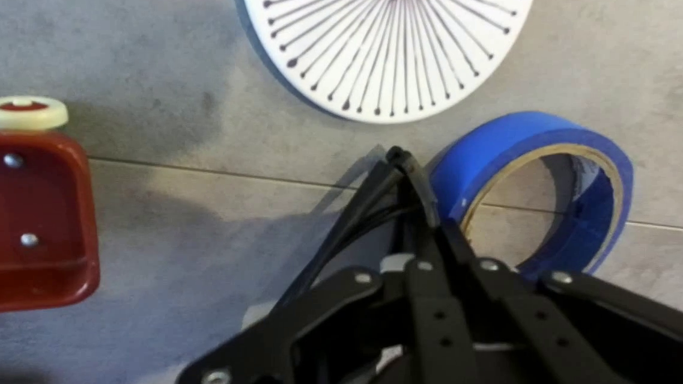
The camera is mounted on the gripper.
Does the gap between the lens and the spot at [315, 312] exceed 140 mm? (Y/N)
N
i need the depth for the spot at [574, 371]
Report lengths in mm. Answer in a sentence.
By my estimate, the spot at [574, 371] is 77 mm from the camera.
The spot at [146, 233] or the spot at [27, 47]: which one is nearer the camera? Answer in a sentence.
Measured from the camera, the closer of the spot at [146, 233] and the spot at [27, 47] is the spot at [27, 47].
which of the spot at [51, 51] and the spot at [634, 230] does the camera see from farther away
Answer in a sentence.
In this photo, of the spot at [51, 51] and the spot at [634, 230], the more distant one is the spot at [634, 230].
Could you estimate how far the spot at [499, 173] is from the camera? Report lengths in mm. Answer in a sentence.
Seen from the camera, the spot at [499, 173] lies at a depth of 170 mm.
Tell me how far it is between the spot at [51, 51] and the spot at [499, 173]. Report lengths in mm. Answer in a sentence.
The distance of the spot at [51, 51] from the spot at [499, 173] is about 157 mm.
